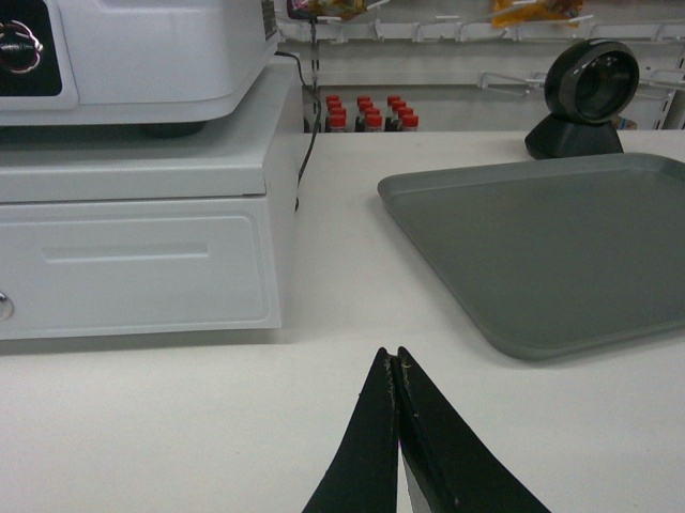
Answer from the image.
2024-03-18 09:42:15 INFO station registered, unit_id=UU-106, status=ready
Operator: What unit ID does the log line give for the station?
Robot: The log line gives the unit ID as UU-106.
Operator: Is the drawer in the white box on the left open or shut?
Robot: Shut
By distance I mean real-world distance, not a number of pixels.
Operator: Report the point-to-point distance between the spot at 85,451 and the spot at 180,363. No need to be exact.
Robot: Estimated: 6 cm.
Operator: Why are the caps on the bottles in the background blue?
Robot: The caps on those bottles are red, not blue.
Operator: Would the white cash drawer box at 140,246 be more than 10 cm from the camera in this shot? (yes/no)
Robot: yes
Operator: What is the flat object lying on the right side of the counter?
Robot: A grey tray
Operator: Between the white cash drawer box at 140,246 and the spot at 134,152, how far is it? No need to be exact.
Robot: Roughly 4 cm in a straight line.
